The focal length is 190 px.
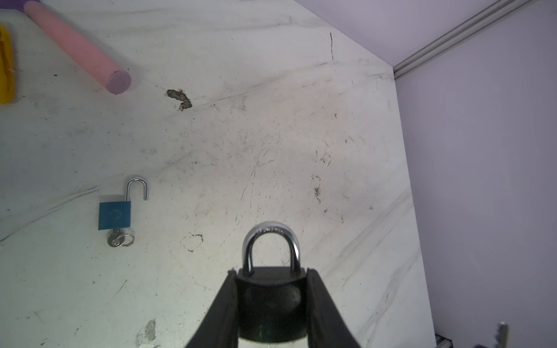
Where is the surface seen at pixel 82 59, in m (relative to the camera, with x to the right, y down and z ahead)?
(-0.182, -0.100, 0.186)

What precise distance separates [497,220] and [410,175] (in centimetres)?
19.8

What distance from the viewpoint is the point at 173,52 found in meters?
0.260

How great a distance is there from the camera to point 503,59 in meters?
0.448

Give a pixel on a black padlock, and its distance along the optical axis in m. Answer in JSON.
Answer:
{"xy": [271, 304], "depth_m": 0.082}

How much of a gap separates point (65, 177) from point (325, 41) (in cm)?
49.6

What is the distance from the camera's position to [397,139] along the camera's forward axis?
545 millimetres

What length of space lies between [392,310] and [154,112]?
534mm

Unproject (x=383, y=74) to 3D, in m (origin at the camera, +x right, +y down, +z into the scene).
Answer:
(0.320, -0.264, 0.568)

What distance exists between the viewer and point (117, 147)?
0.690 feet

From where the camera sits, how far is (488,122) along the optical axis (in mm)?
463

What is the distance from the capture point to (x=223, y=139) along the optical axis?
0.275 m

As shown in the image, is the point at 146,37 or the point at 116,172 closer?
the point at 116,172

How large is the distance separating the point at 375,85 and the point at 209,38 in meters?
0.442

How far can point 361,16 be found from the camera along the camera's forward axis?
1.552 feet

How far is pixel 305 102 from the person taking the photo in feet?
1.232

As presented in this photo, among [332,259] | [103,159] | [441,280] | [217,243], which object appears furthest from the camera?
[441,280]

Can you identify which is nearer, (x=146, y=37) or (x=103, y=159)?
(x=103, y=159)
